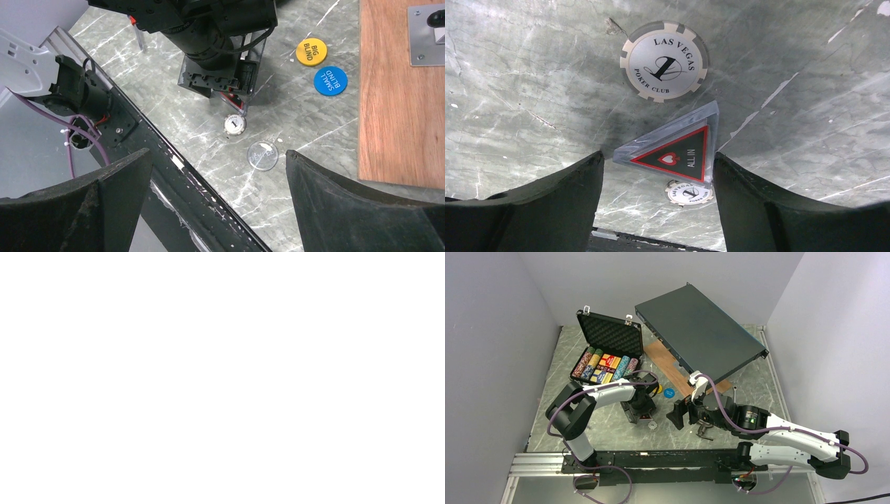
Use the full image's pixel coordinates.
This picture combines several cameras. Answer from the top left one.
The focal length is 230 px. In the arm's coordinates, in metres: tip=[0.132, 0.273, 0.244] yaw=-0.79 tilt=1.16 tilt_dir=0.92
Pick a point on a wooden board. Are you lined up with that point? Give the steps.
Wooden board: pixel (399, 105)
Going straight down, the gripper lands at: (268, 173)
Offset right in the image ≈ 0.192 m
Offset up in the image ≈ 0.091 m
Image right, in the arm's axes = (cos(yaw), sin(yaw)) = (cos(-0.79), sin(-0.79)) = (0.704, -0.710)
Image up, in the arm's axes = (-sin(yaw), cos(yaw)) = (0.710, 0.704)
Move = offset right * image right + offset up * image up = 0.192 * (0.704, -0.710) + 0.091 * (0.710, 0.704) = (0.200, -0.072) m
New position = tip + move = (0.132, 0.273) + (0.200, -0.072) = (0.332, 0.201) m
Distance to move = sqrt(0.200^2 + (-0.072)^2) = 0.213 m
Lined up (within 0.02 m)? 0.213 >= 0.02, so no
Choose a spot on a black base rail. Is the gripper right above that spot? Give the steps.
Black base rail: pixel (173, 162)
Going straight down, the gripper lands at: (268, 173)
Offset right in the image ≈ -0.170 m
Offset up in the image ≈ 0.022 m
Image right, in the arm's axes = (cos(yaw), sin(yaw)) = (cos(-0.79), sin(-0.79)) = (0.704, -0.710)
Image up, in the arm's axes = (-sin(yaw), cos(yaw)) = (0.710, 0.704)
Move = offset right * image right + offset up * image up = -0.170 * (0.704, -0.710) + 0.022 * (0.710, 0.704) = (-0.104, 0.136) m
New position = tip + move = (0.132, 0.273) + (-0.104, 0.136) = (0.028, 0.409) m
Distance to move = sqrt((-0.104)^2 + 0.136^2) = 0.171 m
Lined up (within 0.02 m)? 0.171 >= 0.02, so no
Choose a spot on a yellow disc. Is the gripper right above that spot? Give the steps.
Yellow disc: pixel (311, 52)
Going straight down, the gripper lands at: (268, 173)
Offset right in the image ≈ 0.083 m
Offset up in the image ≈ 0.199 m
Image right, in the arm's axes = (cos(yaw), sin(yaw)) = (cos(-0.79), sin(-0.79)) = (0.704, -0.710)
Image up, in the arm's axes = (-sin(yaw), cos(yaw)) = (0.710, 0.704)
Move = offset right * image right + offset up * image up = 0.083 * (0.704, -0.710) + 0.199 * (0.710, 0.704) = (0.200, 0.081) m
New position = tip + move = (0.132, 0.273) + (0.200, 0.081) = (0.332, 0.354) m
Distance to move = sqrt(0.200^2 + 0.081^2) = 0.216 m
Lined up (within 0.02 m)? 0.216 >= 0.02, so no
